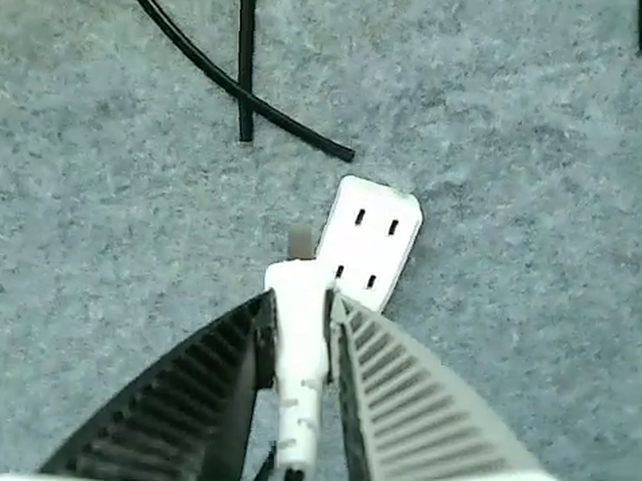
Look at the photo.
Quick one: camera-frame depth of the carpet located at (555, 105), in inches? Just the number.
8.5
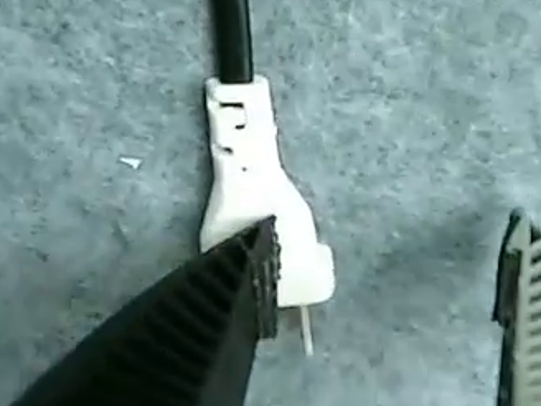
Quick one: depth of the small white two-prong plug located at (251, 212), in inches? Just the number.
5.0
